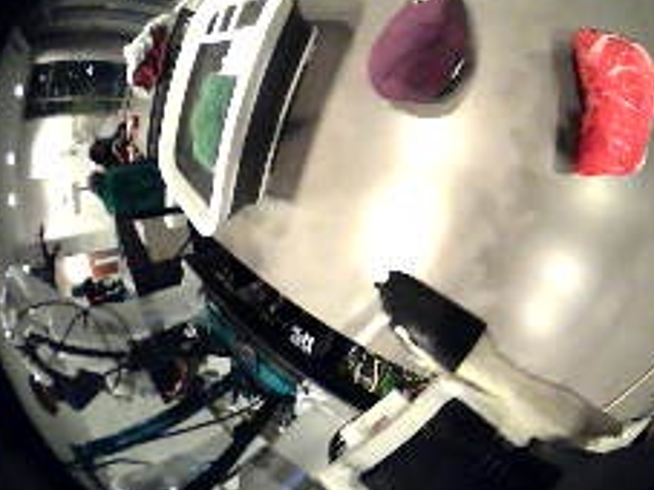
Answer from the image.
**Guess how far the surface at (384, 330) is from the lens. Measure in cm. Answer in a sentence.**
The z-distance from the camera to the surface at (384, 330) is 31.0 cm.

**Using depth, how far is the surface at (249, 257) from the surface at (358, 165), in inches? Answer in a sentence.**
The 3D distance between the surface at (249, 257) and the surface at (358, 165) comes to 12.7 in.

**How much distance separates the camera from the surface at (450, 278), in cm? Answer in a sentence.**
The z-distance from the camera to the surface at (450, 278) is 23.3 cm.

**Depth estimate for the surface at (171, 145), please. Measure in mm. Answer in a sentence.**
The camera is separated from the surface at (171, 145) by 402 mm.

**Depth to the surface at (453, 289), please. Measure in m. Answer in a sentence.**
The estimated depth of the surface at (453, 289) from the camera is 0.234 m.

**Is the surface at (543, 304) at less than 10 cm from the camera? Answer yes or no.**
No.

